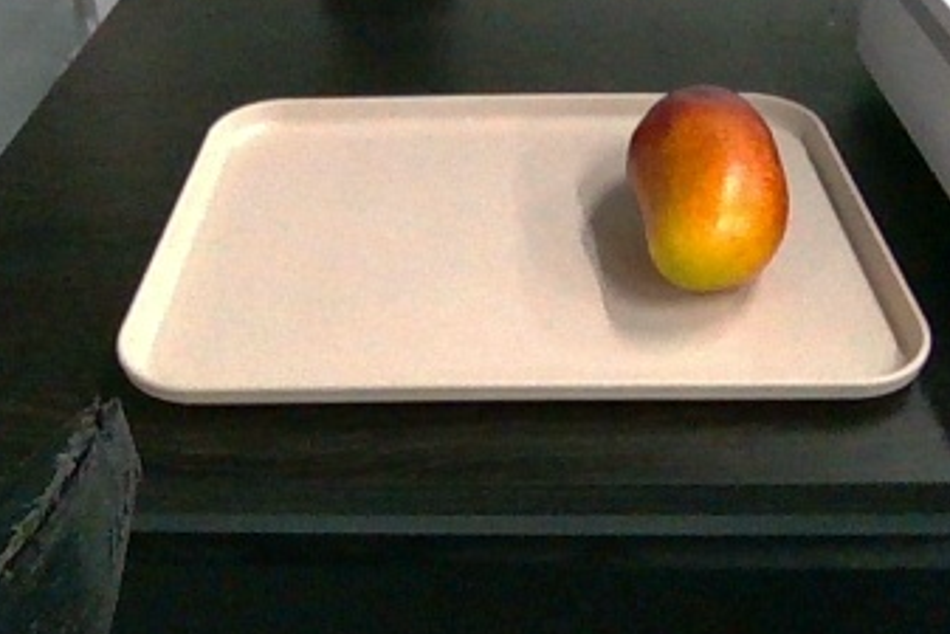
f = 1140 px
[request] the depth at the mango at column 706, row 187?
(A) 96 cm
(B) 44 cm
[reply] B
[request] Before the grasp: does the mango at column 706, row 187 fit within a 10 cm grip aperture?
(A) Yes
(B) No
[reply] A
